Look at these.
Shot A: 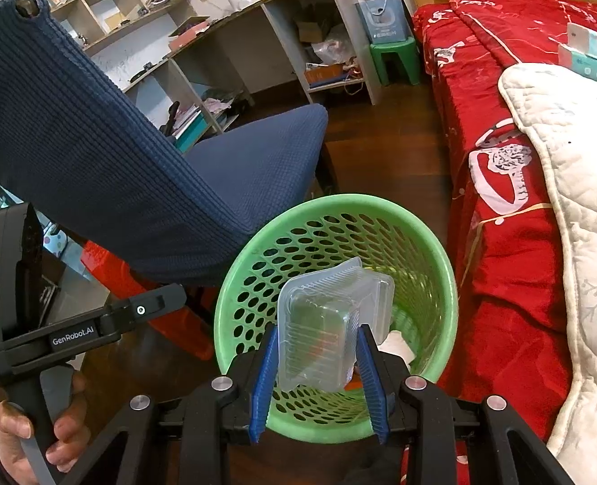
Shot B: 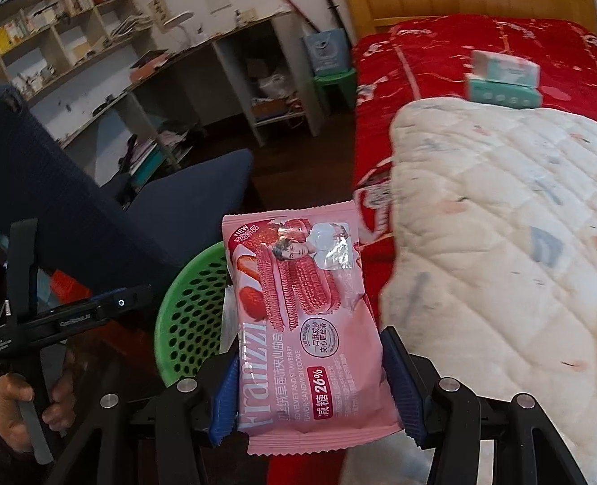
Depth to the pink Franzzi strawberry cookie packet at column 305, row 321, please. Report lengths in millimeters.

107mm.

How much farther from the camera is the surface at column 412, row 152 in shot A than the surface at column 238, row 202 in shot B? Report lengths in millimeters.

399mm.

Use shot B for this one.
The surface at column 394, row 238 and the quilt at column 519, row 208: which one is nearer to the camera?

The quilt at column 519, row 208.

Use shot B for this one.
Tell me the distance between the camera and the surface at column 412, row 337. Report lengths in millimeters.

188mm.

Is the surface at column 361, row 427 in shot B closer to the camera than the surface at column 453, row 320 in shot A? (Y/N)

Y.

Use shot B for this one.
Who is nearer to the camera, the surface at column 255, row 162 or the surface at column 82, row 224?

The surface at column 82, row 224.

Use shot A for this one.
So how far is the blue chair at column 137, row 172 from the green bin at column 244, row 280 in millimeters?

190mm.

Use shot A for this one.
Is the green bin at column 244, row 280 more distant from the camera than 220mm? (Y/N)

Y.

